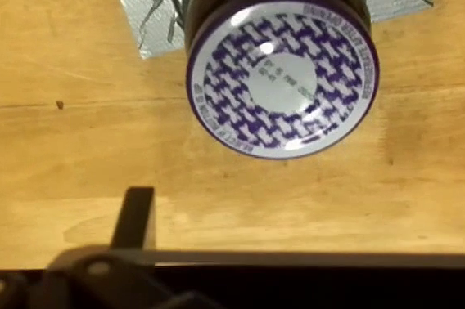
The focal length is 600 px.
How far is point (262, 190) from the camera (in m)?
0.413
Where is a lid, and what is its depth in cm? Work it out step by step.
Location: (282, 70)
Edge pixels: (188, 79), (377, 79)
Apparent size = 377 - 188 = 189 px
Real size ≈ 6.4 cm
Distance from the camera = focal length · real size / apparent size = 600 · 6.4 / 189 = 20.3 cm
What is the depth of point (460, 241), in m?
0.431
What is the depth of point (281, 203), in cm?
41.9
